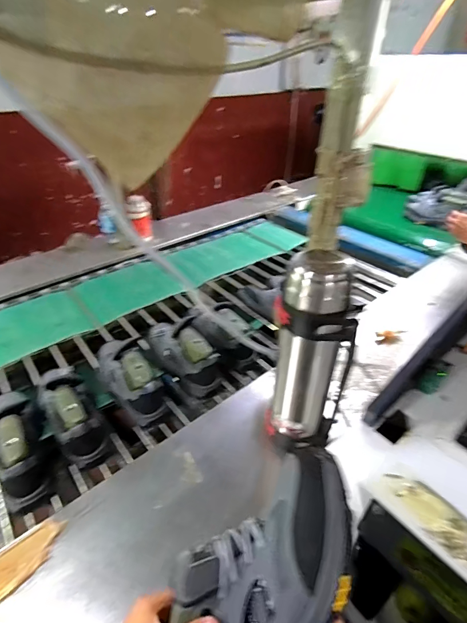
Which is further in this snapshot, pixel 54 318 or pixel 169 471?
pixel 54 318

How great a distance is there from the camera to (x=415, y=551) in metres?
0.454

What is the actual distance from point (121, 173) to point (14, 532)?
25.08 inches

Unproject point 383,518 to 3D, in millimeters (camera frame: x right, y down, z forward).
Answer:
(228, 314, 523)

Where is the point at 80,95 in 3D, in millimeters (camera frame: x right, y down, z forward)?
(-127, -180, 293)

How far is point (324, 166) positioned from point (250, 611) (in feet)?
1.949

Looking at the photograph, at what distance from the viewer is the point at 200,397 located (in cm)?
84.2

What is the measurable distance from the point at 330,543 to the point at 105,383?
622 mm

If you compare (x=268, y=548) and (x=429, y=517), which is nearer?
(x=268, y=548)

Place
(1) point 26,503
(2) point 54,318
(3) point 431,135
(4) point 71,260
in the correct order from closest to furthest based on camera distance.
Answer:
(1) point 26,503, (2) point 54,318, (4) point 71,260, (3) point 431,135

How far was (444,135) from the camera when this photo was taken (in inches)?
72.35

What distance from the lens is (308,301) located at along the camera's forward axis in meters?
0.523

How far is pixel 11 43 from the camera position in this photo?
0.243m

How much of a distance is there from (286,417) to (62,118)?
581mm

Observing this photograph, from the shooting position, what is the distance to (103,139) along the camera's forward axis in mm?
318

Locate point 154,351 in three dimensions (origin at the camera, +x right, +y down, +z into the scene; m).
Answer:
(-0.209, 0.106, 0.916)

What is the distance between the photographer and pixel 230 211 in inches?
69.70

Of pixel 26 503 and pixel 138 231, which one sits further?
pixel 138 231

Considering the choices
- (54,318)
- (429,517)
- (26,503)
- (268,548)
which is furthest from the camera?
(54,318)

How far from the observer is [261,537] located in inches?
13.54

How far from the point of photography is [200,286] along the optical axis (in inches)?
49.52

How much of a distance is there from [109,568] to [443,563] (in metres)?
0.476

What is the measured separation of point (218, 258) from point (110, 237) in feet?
1.395
